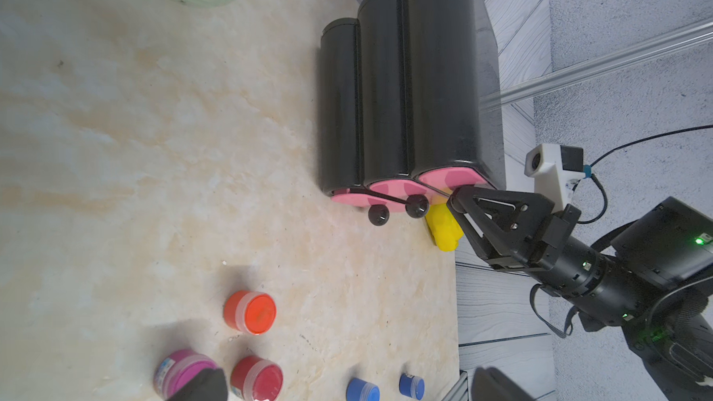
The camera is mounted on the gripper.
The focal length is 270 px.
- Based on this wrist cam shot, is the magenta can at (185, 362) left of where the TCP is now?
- Yes
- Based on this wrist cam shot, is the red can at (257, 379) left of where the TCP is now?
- Yes
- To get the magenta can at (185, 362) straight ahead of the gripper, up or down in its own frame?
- Down
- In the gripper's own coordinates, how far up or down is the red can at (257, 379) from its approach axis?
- Down by 11.6 cm
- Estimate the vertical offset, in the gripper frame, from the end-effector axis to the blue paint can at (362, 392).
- Down by 24.8 cm
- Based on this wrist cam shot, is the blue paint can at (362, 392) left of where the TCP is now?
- No
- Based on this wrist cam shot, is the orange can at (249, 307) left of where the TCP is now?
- Yes
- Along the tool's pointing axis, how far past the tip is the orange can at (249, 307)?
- About 9.9 cm
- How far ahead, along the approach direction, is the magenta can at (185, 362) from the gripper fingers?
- About 6.0 cm
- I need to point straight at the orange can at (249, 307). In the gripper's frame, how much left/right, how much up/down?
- Left by 7.3 cm, down by 6.6 cm
